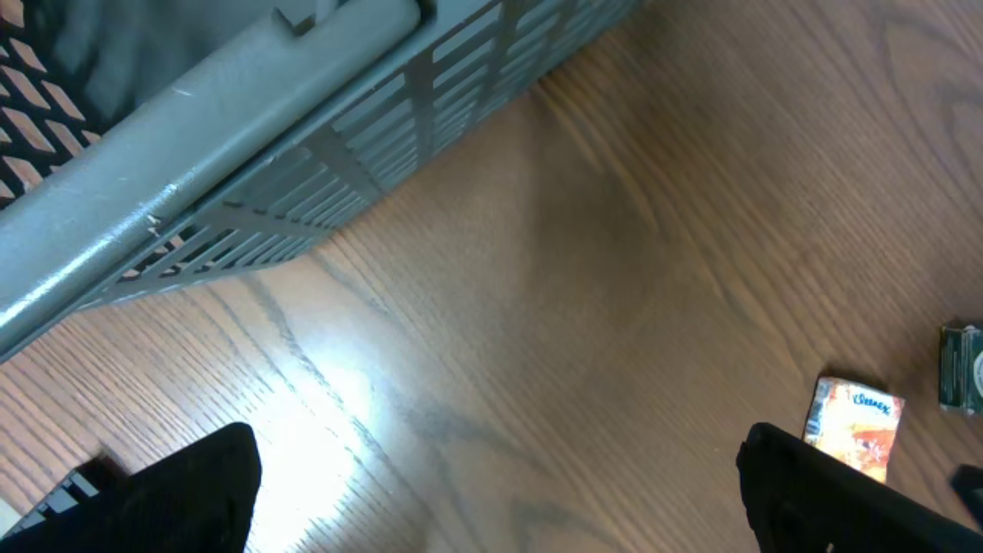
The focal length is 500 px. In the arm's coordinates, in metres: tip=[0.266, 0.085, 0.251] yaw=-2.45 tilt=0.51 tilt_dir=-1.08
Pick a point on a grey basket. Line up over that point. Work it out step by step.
Grey basket: pixel (295, 120)
Where the gripper would land: (452, 340)
Offset right in the picture: about -0.047 m
Offset up in the picture: about 0.072 m
Picture right, in the arm's axes = (cos(yaw), sin(yaw)) = (cos(-2.45), sin(-2.45)) = (-0.770, -0.638)
Picture up, in the arm's axes = (-sin(yaw), cos(yaw)) = (0.638, -0.770)
Move = offset right * picture right + offset up * picture up = -0.047 * (-0.770, -0.638) + 0.072 * (0.638, -0.770) = (0.082, -0.025) m
Goal = tip + move = (0.266, 0.085) + (0.082, -0.025) = (0.348, 0.060) m
Length of the move = sqrt(0.082^2 + (-0.025)^2) = 0.086 m
Lined up before moving (within 0.02 m)? 0.086 >= 0.02, so no
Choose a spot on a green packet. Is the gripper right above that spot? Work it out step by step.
Green packet: pixel (960, 343)
Where the gripper would land: (452, 340)
Offset right in the picture: about 0.378 m
Offset up in the picture: about 0.001 m
Picture right, in the arm's axes = (cos(yaw), sin(yaw)) = (cos(-2.45), sin(-2.45)) = (-0.770, -0.638)
Picture up, in the arm's axes = (-sin(yaw), cos(yaw)) = (0.638, -0.770)
Move = offset right * picture right + offset up * picture up = 0.378 * (-0.770, -0.638) + 0.001 * (0.638, -0.770) = (-0.290, -0.242) m
Goal = tip + move = (0.266, 0.085) + (-0.290, -0.242) = (-0.024, -0.157) m
Length of the move = sqrt((-0.290)^2 + (-0.242)^2) = 0.378 m
Lined up (within 0.02 m)? 0.378 >= 0.02, so no
